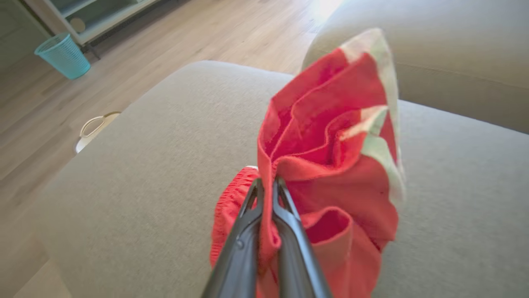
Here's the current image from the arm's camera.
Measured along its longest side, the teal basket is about 0.3 metres.
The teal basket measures 0.2 metres across.
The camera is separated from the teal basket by 1.3 metres.
